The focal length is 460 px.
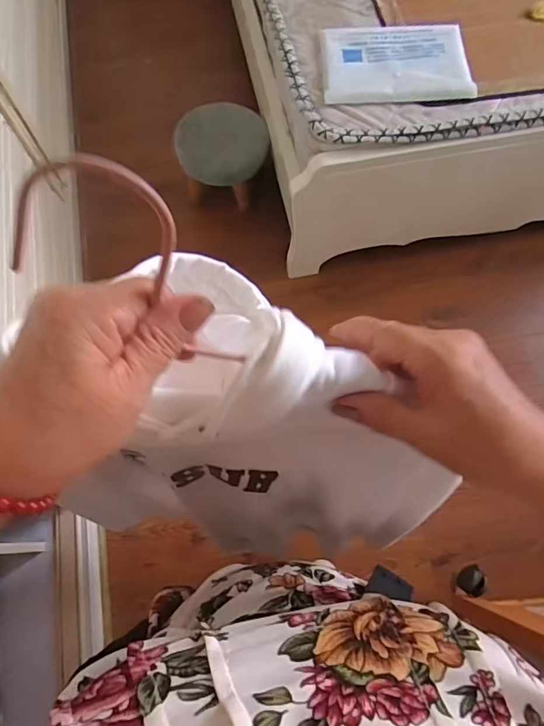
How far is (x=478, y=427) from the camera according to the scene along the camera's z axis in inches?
9.02

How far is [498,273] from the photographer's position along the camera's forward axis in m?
1.330

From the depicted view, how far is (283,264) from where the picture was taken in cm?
140.2

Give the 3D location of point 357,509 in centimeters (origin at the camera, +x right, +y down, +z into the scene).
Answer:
(9.1, 15.5, 49.1)

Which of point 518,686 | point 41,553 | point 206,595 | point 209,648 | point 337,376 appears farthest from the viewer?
point 41,553

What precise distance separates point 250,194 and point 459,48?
64.3cm

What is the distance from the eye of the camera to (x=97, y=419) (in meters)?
0.179

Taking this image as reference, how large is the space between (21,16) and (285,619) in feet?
5.709

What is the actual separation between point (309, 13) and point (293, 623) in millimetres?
1300

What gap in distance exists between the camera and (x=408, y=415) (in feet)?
0.822

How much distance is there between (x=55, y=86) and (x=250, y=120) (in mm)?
707

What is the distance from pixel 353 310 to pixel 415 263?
229 mm

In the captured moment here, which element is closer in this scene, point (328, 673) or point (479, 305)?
point (328, 673)

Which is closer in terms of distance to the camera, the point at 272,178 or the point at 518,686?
the point at 518,686

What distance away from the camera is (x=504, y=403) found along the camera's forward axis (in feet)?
0.760

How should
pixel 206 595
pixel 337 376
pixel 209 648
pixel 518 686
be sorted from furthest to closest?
pixel 206 595 → pixel 337 376 → pixel 209 648 → pixel 518 686

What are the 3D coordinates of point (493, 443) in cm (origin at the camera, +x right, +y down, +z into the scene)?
(10.9, 3.9, 22.7)

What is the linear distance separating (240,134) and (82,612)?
129.8cm

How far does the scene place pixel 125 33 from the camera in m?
1.779

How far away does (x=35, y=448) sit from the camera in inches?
6.76

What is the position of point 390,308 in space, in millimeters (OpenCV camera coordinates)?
(355, -161, 1381)

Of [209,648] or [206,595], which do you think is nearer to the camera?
[209,648]

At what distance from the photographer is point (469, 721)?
180 mm
